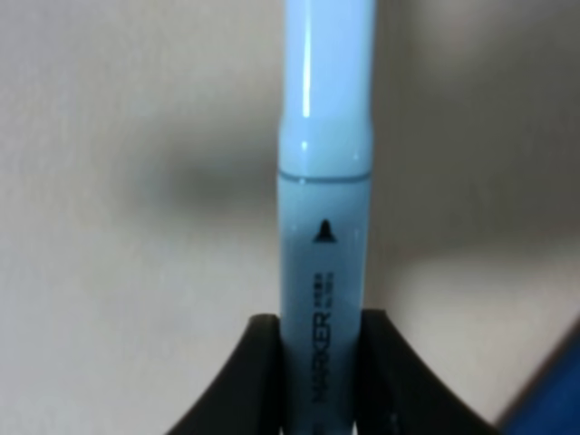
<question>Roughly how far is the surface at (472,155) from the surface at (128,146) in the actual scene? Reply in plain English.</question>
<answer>I get 0.078 metres.</answer>
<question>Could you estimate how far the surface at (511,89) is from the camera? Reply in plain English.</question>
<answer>Estimated at 0.118 metres.</answer>
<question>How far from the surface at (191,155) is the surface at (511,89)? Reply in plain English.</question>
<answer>I'd say 0.071 metres.</answer>
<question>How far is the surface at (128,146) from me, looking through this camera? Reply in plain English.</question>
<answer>0.123 metres.</answer>
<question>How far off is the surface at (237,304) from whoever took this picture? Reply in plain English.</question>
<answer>That's 0.146 metres.</answer>
